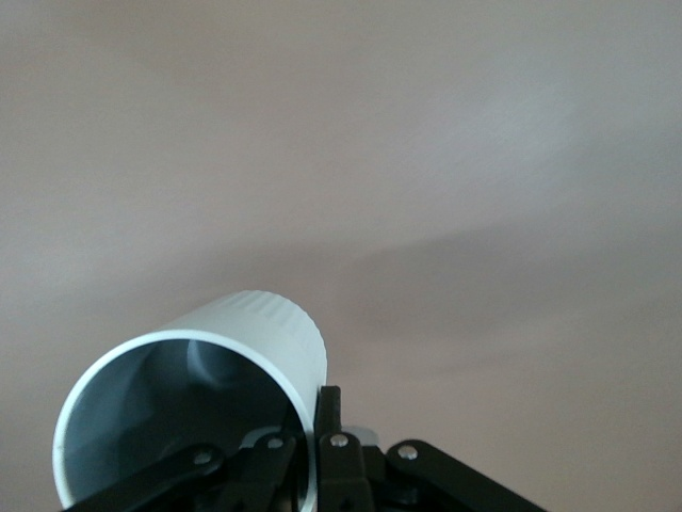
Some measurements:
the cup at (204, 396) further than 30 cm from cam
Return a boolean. False
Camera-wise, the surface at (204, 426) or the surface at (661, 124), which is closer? The surface at (204, 426)
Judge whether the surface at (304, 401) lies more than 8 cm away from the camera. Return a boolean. True
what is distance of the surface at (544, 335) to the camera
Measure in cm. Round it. 33 cm
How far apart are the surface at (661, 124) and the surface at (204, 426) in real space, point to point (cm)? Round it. 37 cm
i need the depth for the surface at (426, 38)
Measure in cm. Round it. 31 cm
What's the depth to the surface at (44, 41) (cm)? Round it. 32 cm
